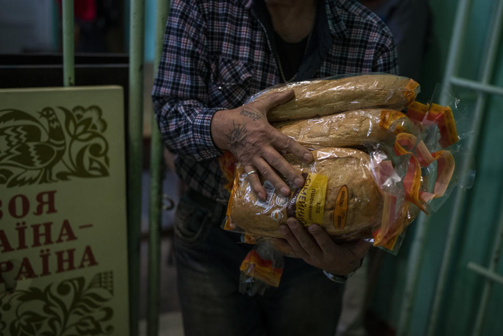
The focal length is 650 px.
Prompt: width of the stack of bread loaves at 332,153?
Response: 32.3 centimetres

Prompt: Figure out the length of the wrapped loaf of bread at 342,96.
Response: 27.9 centimetres

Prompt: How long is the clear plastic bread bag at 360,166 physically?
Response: 42.9 centimetres

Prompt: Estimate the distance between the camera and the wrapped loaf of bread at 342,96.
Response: 109.0 centimetres

